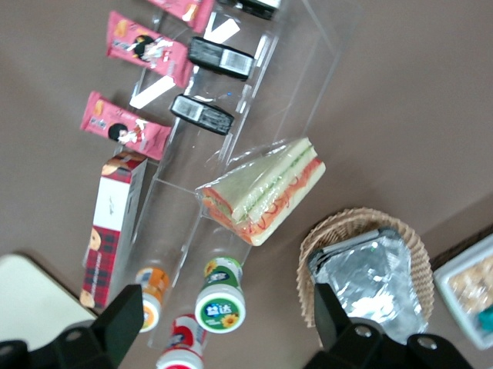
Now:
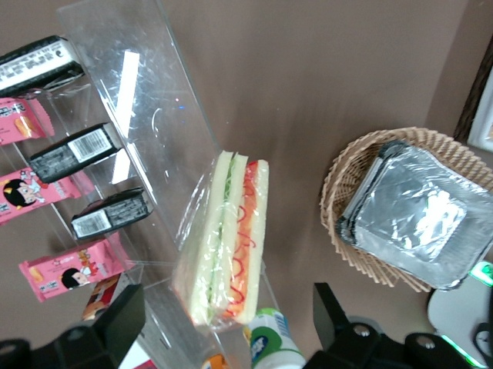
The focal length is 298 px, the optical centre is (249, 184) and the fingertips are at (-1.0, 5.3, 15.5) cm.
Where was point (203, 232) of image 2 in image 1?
[269, 172]
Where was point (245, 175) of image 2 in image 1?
[309, 163]
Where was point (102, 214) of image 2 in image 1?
[199, 108]
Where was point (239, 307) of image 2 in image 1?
[258, 230]
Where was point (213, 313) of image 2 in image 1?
[244, 220]
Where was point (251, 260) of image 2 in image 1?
[281, 212]
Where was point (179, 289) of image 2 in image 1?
[221, 192]
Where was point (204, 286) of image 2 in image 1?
[251, 200]
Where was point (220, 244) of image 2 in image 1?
[273, 188]
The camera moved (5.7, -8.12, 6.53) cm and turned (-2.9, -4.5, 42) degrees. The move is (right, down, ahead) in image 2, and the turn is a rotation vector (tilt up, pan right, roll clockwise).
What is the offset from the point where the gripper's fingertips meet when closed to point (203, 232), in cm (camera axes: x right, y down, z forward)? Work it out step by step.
Same point in image 1: (269, 172)
Lens distortion: small
With the camera's turn undone = (269, 172) rotated by (2.9, 4.5, -42) degrees = (272, 139)
Shift in y = 139 - 232 = -93 px
Pixels from centre = 139 - 184 = -45 px
Depth = (focal length * move down - pixels from centre * move ahead) / shift = (298 * (-8.12) - (-45) * 6.53) / (-93) = (-2419.76 - (-293.85)) / (-93) = -2125.91 / (-93) = 22.9 cm
Right of the camera = (x - centre x) * depth / focal length = (203 - 249) * 22.9 / 298 = -3.5 cm
Down from the camera = (y - centre y) * depth / focal length = (232 - 184) * 22.9 / 298 = 3.7 cm
Offset = (right, down, depth) - fingertips = (-3.5, 3.7, 22.9) - (-1.0, 5.3, 15.5) = (-2.5, -1.6, 7.4) cm
Between the fingers? no
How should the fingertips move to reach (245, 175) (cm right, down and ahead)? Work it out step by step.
Same point in image 1: (309, 163)
Lens distortion: small
With the camera's turn undone = (309, 163) rotated by (2.9, 4.5, -42) degrees = (297, 105)
Shift in y = 105 - 175 = -70 px
Pixels from centre = 105 - 184 = -79 px
Depth = (focal length * move down - pixels from centre * move ahead) / shift = (298 * (-8.12) - (-79) * 6.53) / (-70) = (-2419.76 - (-515.87)) / (-70) = -1903.89 / (-70) = 27.2 cm
Right of the camera = (x - centre x) * depth / focal length = (245 - 249) * 27.2 / 298 = -0.4 cm
Down from the camera = (y - centre y) * depth / focal length = (175 - 184) * 27.2 / 298 = -0.8 cm
Offset = (right, down, depth) - fingertips = (-0.4, -0.8, 27.2) - (-1.0, 5.3, 15.5) = (0.6, -6.1, 11.7) cm
Between the fingers? no
